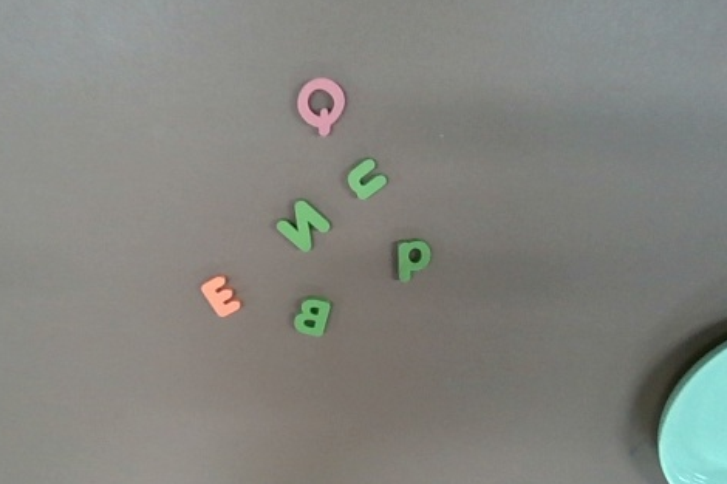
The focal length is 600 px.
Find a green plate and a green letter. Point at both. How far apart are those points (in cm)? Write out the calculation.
Green plate: pixel (718, 435), depth ~ 53.4 cm
Green letter: pixel (308, 218), depth ~ 45.4 cm
Offset in the image plane ~ 41.3 cm
Depth offset = 53.4 - 45.4 = 8.0 cm
Total distance = sqrt(offset in the image plane**2 + depth offset**2) = sqrt(41.3**2 + 8.0**2) = 42.1 cm
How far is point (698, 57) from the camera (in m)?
0.414
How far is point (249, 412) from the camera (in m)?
0.533
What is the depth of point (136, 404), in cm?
53.2
